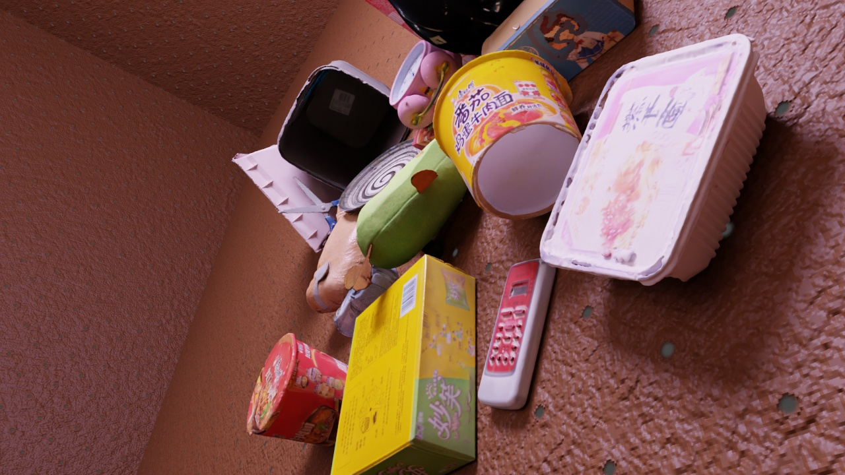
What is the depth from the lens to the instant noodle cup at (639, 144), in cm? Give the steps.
Edge pixels: (727, 34), (627, 280)
Physical span across the line of sight: about 19.0 cm
Span in pixels = sqrt((727 - 627)^2 + (280 - 34)^2) = 266 px
Focal length: about 610 px
Distance from the camera = focal length * physical span / span in pixels = 610 * 19.0 / 266 = 43.6 cm
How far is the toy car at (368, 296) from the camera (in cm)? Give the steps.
Edge pixels: (394, 268), (342, 334)
Physical span across the line of sight: about 11.7 cm
Span in pixels = sqrt((394 - 342)^2 + (334 - 268)^2) = 84 px
Distance from the camera = focal length * physical span / span in pixels = 610 * 11.7 / 84 = 85.0 cm
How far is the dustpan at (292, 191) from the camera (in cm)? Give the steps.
Edge pixels: (235, 154), (321, 249)
Physical span across the line of sight: about 24.9 cm
Span in pixels = sqrt((321 - 235)^2 + (249 - 154)^2) = 128 px
Distance from the camera = focal length * physical span / span in pixels = 610 * 24.9 / 128 = 118.7 cm
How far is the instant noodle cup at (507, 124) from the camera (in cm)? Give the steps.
Edge pixels: (507, 50), (507, 218)
Physical span across the line of sight: about 16.1 cm
Span in pixels = 218 - 50 = 168 px
Distance from the camera = focal length * physical span / span in pixels = 610 * 16.1 / 168 = 58.5 cm
